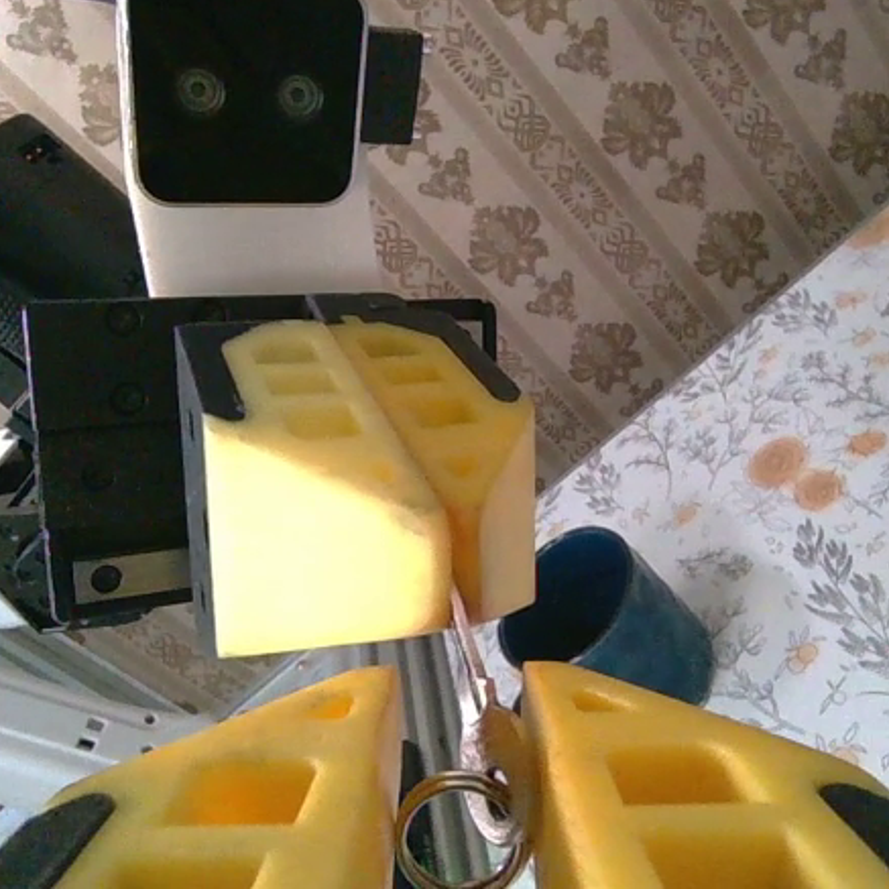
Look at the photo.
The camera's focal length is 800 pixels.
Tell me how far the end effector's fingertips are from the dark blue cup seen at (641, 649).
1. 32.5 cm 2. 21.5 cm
1
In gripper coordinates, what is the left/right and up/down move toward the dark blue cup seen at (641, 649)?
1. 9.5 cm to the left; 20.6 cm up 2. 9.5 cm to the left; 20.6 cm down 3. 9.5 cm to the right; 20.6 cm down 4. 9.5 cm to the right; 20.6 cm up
3
